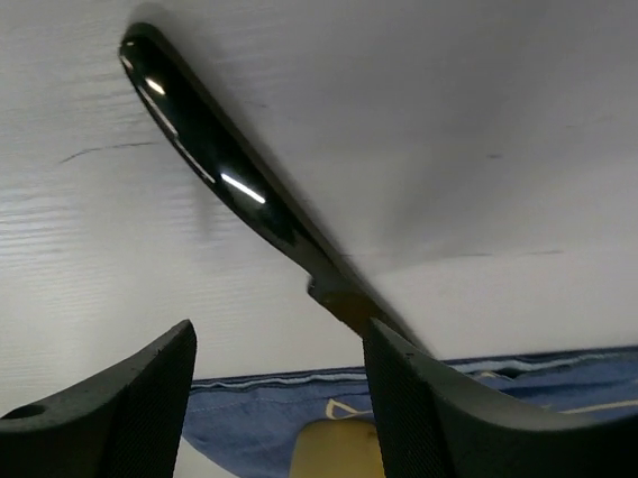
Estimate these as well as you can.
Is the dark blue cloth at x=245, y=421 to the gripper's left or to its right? left
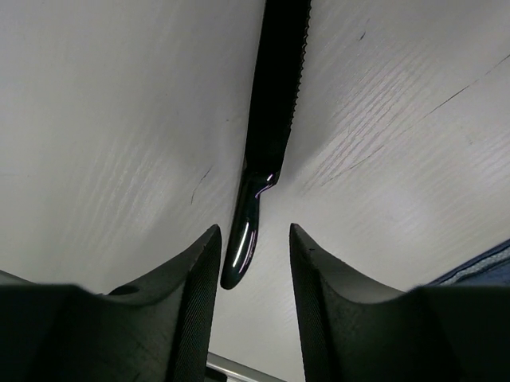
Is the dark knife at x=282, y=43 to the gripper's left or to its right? right
